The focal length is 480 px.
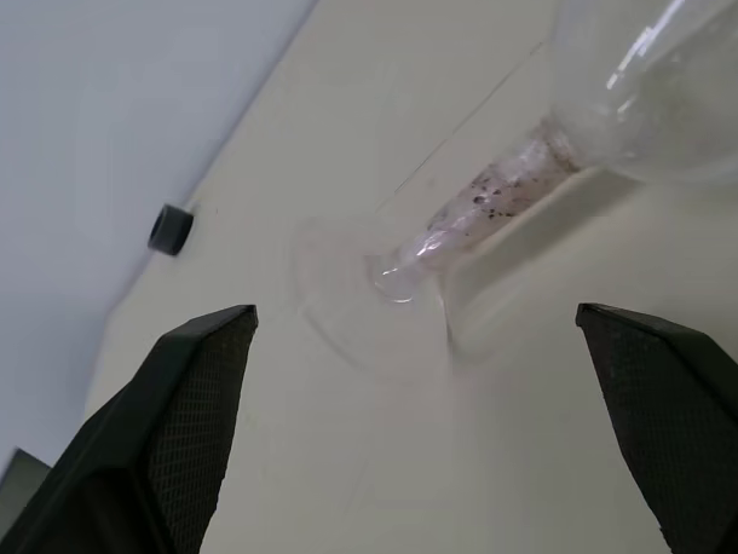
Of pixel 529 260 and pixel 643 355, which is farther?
pixel 529 260

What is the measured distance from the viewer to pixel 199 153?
0.638 m

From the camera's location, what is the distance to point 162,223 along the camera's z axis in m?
0.595

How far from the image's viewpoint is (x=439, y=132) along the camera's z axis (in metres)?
0.231

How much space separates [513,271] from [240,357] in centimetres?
10.7

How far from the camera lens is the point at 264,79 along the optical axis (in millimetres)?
580

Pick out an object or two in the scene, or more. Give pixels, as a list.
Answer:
- clear stemmed wine glass (496,201)

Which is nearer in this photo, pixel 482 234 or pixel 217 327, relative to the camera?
pixel 217 327

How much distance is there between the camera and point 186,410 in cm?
6.6

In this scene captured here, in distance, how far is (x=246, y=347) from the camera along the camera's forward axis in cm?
9.6

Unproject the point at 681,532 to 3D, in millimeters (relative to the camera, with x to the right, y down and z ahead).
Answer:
(46, 37, 69)

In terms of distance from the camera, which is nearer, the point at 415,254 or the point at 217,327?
the point at 217,327

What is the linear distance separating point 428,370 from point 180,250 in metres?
0.502

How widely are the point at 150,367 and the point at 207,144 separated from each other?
0.621m

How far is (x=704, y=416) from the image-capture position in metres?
0.064

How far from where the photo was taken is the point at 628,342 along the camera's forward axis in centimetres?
8.2

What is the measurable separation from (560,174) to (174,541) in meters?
0.117

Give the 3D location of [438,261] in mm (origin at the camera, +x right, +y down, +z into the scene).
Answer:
(23, -5, 157)
